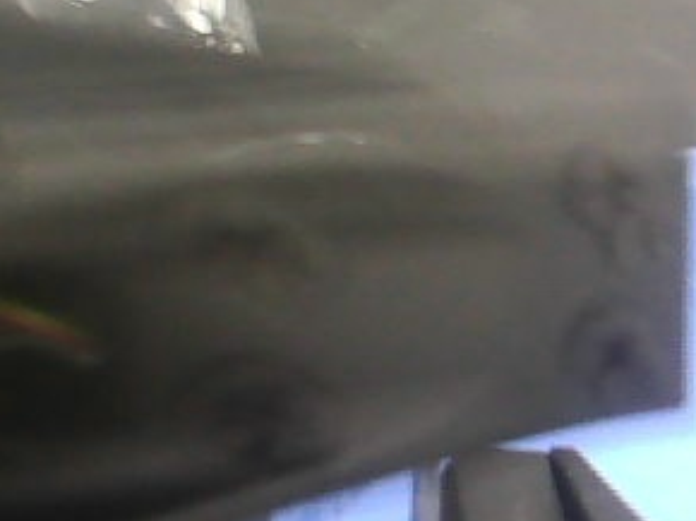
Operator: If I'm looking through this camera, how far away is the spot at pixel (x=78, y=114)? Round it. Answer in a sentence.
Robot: The camera sees the spot at pixel (x=78, y=114) at a depth of 4 in.
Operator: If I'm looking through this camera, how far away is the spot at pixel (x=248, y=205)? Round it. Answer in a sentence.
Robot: The camera sees the spot at pixel (x=248, y=205) at a depth of 3 in.
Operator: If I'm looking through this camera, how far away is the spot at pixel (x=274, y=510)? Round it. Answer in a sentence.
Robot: The camera sees the spot at pixel (x=274, y=510) at a depth of 3 in.
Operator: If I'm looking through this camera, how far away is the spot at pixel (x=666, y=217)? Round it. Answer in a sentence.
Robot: The camera sees the spot at pixel (x=666, y=217) at a depth of 3 in.
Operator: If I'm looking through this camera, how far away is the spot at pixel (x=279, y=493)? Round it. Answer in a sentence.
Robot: The camera sees the spot at pixel (x=279, y=493) at a depth of 3 in.
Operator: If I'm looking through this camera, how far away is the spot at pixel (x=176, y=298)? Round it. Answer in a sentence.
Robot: The camera sees the spot at pixel (x=176, y=298) at a depth of 3 in.
